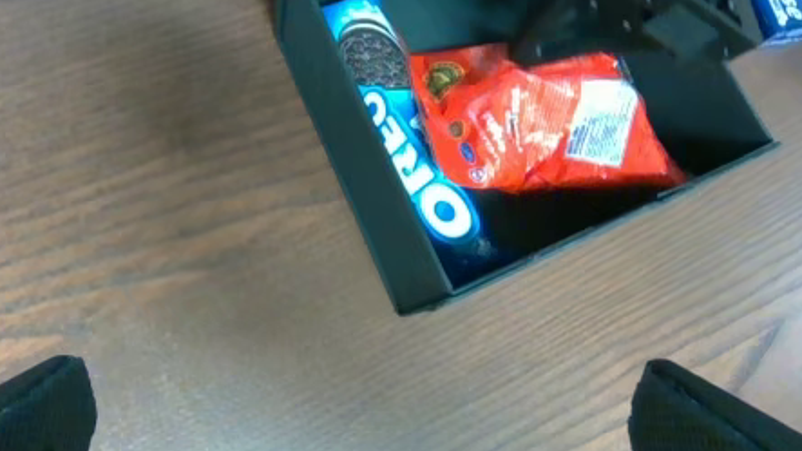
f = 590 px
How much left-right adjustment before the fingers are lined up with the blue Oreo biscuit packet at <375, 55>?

right by 10 mm

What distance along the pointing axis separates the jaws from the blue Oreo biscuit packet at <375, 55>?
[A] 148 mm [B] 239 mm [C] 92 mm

B

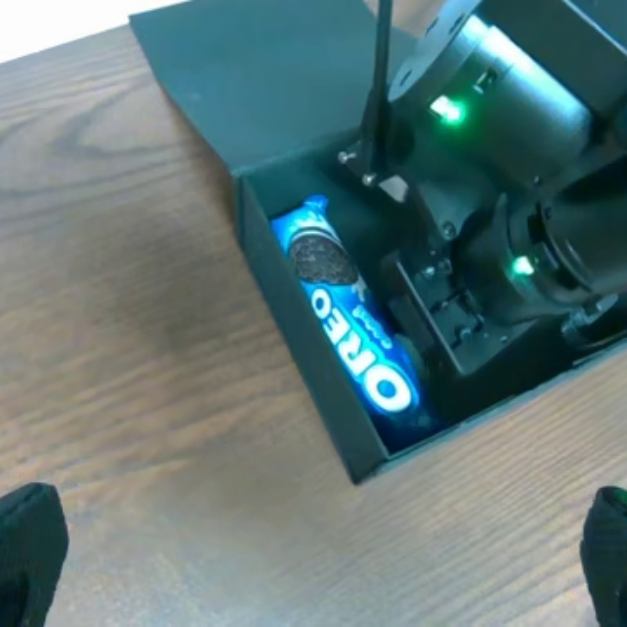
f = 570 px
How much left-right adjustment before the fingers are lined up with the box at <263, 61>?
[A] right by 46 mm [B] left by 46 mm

B

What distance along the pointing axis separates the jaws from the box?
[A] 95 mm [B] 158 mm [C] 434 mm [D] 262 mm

C

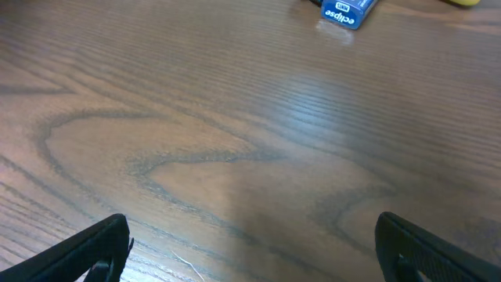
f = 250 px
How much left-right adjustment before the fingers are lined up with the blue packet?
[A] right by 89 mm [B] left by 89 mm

A

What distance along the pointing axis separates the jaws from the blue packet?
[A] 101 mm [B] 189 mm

B

